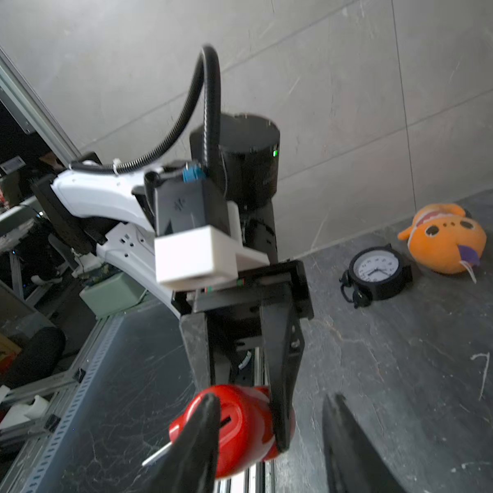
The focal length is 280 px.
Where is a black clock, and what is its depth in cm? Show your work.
Location: (377, 274)
Edge pixels: (340, 286), (408, 262)
Size in pixels = sqrt((408 - 340)^2 + (286 - 262)^2) = 72 px
True size ≈ 14.0 cm
Distance = focal length * true size / size in pixels = 280 * 14.0 / 72 = 54.4 cm
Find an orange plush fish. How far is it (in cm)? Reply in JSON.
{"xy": [446, 243], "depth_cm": 45.9}
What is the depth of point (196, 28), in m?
0.524
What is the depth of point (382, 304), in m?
0.521
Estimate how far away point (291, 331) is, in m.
0.184
